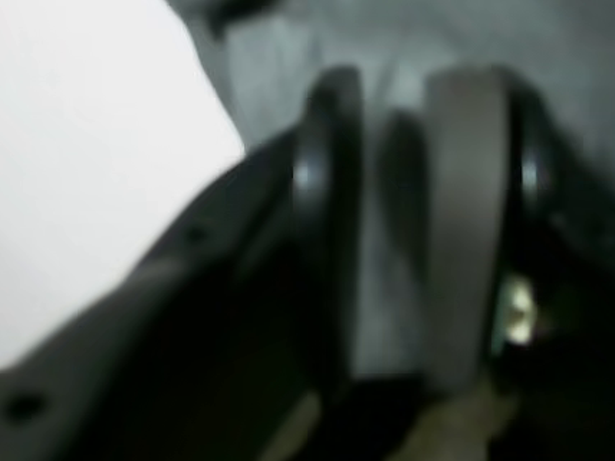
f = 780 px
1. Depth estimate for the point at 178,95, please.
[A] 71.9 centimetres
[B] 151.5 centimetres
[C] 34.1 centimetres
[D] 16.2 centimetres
[D]
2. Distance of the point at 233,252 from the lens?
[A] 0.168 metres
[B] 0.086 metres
[B]
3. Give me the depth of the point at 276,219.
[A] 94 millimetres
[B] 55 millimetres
[A]
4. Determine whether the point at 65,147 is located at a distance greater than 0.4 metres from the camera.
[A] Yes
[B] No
[B]
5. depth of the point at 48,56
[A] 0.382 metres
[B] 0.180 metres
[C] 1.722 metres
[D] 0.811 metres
[B]
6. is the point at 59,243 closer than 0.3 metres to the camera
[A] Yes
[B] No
[A]
